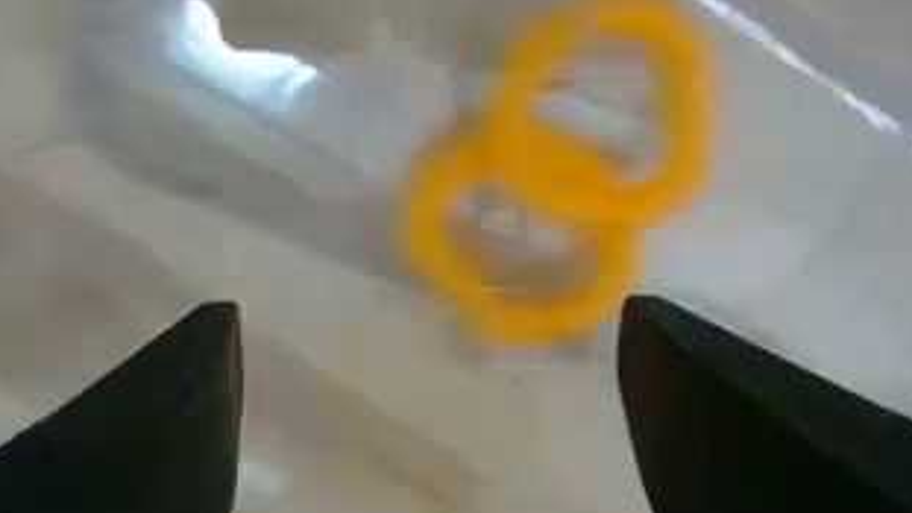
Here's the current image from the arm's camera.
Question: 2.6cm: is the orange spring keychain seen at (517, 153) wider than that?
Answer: Yes

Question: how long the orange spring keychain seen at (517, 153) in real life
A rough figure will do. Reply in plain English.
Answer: The object referred to as the orange spring keychain seen at (517, 153) is roughly 9cm long.

